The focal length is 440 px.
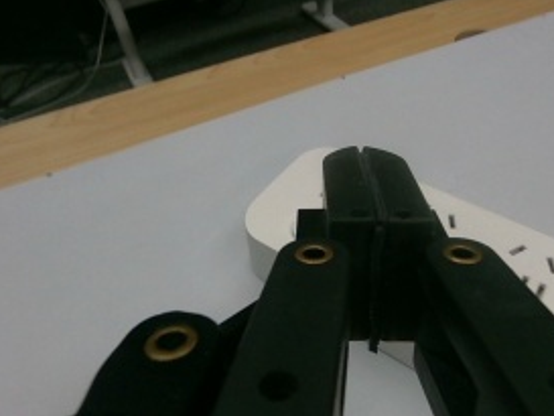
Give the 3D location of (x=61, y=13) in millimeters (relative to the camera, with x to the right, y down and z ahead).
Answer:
(-707, -648, 1548)

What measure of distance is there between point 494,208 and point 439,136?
0.064 m

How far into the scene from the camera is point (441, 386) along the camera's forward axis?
0.071 metres

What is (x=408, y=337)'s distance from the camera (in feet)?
0.288

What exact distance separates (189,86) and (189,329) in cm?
33.5

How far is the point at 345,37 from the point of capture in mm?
406

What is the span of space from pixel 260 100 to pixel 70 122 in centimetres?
14.6

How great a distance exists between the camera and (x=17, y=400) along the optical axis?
191 mm

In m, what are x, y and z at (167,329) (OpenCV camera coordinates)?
(-0.016, 0.018, 0.066)

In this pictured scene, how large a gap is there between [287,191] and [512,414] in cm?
16.8

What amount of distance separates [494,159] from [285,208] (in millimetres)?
138

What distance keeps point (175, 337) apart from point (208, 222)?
0.592 feet

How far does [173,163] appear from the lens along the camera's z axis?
281 mm

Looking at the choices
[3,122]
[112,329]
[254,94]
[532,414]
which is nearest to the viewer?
[532,414]

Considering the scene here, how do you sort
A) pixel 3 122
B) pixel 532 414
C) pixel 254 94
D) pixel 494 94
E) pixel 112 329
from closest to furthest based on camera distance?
1. pixel 532 414
2. pixel 112 329
3. pixel 494 94
4. pixel 254 94
5. pixel 3 122

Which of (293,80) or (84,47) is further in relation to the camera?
(84,47)

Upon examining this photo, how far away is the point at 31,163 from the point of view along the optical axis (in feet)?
1.071

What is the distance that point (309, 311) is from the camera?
2.48 inches

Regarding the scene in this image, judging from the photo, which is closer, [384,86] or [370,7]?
[384,86]

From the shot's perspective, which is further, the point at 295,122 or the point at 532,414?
the point at 295,122

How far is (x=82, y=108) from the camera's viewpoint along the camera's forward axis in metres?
0.368

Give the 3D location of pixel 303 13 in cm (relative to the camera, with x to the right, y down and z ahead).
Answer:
(12.5, -89.6, 201.8)

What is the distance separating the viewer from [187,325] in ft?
0.218
